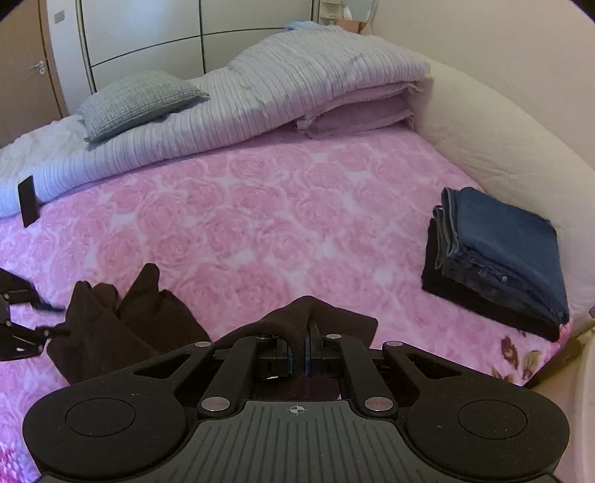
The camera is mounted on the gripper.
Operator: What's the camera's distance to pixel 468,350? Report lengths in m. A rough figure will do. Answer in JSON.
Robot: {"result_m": 0.37}
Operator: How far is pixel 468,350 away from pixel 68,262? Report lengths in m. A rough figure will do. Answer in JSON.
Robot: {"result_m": 0.81}
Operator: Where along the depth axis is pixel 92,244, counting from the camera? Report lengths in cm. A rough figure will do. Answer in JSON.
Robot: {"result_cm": 49}
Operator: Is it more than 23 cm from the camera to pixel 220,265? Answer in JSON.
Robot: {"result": true}
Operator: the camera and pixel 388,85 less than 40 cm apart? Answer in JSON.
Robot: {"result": false}
